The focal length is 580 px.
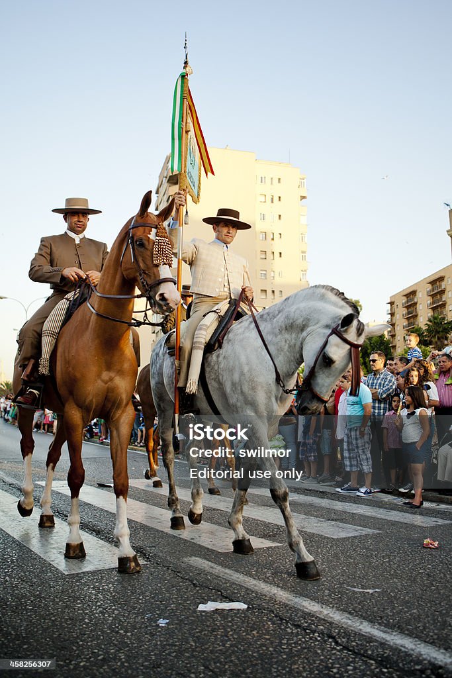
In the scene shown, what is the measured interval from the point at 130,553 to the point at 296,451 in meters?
8.46

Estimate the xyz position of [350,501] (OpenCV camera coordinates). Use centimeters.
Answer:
(185, 241, 866)

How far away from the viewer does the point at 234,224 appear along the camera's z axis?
22.8 ft

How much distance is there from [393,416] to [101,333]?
6.42 m

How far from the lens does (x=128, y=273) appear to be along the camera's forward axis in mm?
5117

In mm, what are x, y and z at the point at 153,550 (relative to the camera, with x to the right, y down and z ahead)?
(-655, 1920, 5301)

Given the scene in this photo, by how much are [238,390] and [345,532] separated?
82.6 inches

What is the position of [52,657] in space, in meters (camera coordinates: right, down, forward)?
(-0.89, 1.62, 2.98)

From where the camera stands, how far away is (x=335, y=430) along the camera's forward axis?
37.4 feet

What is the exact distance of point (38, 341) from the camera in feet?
20.4

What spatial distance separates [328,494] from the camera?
9555mm

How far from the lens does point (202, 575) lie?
4457 mm

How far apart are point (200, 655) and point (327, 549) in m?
2.59

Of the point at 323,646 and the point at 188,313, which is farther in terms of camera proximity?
the point at 188,313

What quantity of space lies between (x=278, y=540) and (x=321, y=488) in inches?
190

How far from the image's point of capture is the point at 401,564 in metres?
4.86

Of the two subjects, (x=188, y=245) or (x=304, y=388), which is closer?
(x=304, y=388)

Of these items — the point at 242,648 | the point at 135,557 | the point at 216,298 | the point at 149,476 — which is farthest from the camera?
the point at 149,476

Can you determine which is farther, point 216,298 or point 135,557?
point 216,298

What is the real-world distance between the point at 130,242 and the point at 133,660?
10.8 ft

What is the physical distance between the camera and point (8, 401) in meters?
60.7

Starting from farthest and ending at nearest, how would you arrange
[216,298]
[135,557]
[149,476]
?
[149,476] → [216,298] → [135,557]

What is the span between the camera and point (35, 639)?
10.5 ft
